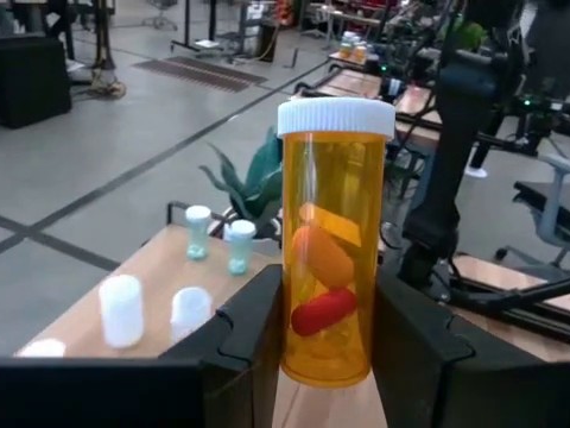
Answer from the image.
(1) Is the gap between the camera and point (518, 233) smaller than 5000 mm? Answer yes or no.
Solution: yes
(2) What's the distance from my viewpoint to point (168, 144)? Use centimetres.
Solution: 311.4 cm
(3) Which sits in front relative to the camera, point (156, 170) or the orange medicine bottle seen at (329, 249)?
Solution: the orange medicine bottle seen at (329, 249)
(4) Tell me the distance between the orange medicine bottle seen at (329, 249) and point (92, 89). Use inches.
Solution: 173.7 in
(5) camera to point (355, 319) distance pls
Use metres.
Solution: 0.087 m
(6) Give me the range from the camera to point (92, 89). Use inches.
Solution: 151.7 in
